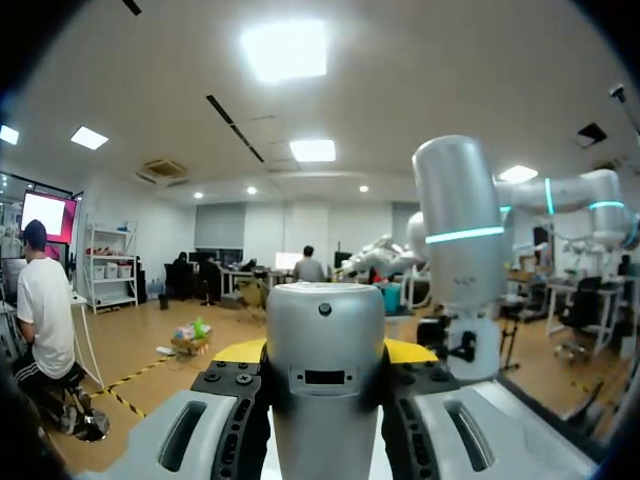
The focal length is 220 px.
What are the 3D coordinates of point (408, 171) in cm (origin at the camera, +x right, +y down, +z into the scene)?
(151.6, -119.7, 349.5)

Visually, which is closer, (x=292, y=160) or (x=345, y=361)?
(x=345, y=361)

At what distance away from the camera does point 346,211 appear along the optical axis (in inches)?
194.69

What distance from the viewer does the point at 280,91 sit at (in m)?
1.765

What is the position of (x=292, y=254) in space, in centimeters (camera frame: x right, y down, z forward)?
(-59.0, 30.0, 469.3)

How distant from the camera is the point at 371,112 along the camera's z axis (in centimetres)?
207.9

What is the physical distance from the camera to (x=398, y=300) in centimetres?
140.5

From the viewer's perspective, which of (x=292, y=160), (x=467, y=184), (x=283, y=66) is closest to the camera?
(x=467, y=184)

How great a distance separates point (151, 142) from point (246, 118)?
5.099 ft

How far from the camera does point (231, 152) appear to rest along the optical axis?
116.41 inches

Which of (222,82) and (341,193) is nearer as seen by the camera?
(222,82)

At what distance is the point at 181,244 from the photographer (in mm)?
4881

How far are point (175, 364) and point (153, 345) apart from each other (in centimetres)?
57.9

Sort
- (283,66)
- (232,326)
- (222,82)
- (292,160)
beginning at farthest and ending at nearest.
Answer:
(292,160)
(232,326)
(222,82)
(283,66)

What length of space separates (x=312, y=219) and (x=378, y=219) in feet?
4.889

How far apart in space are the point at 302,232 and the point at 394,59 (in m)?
4.007

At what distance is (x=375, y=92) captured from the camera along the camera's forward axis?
1.746m

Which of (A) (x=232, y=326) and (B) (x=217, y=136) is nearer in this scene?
(B) (x=217, y=136)

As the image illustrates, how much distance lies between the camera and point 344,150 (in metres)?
3.000

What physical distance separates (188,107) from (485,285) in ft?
8.844

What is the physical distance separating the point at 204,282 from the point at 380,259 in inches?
167.43

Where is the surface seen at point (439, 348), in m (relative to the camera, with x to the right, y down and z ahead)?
(0.136, 0.124, 0.206)

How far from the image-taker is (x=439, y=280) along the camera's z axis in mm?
214
